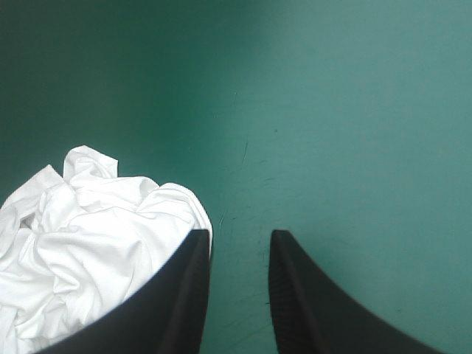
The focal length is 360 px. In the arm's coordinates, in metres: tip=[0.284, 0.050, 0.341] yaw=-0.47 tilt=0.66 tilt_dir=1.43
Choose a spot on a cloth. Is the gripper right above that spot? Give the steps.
Cloth: pixel (87, 234)
Going straight down, the gripper lands at: (296, 257)
Gap right in the picture: about -0.226 m
Gap up in the picture: about 0.021 m
Picture right, in the arm's axes = (cos(yaw), sin(yaw)) = (cos(-0.47), sin(-0.47)) = (0.892, -0.453)
Picture up, in the arm's axes = (-sin(yaw), cos(yaw)) = (0.453, 0.892)
Move = gap right * picture right + gap up * picture up = -0.226 * (0.892, -0.453) + 0.021 * (0.453, 0.892) = (-0.192, 0.121) m
Goal = tip + move = (0.284, 0.050) + (-0.192, 0.121) = (0.092, 0.171) m
Length of the move = sqrt((-0.192)^2 + 0.121^2) = 0.227 m
Lined up (within 0.02 m)? 0.227 >= 0.02, so no
